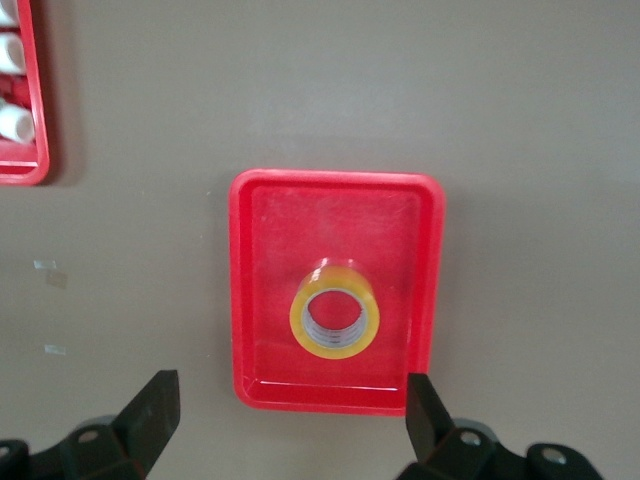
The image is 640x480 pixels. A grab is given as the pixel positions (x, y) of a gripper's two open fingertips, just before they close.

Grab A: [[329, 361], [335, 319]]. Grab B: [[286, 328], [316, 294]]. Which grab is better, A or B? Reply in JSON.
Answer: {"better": "A", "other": "finger_hits_object"}

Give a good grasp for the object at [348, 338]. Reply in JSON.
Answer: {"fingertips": [[285, 306], [316, 307]]}

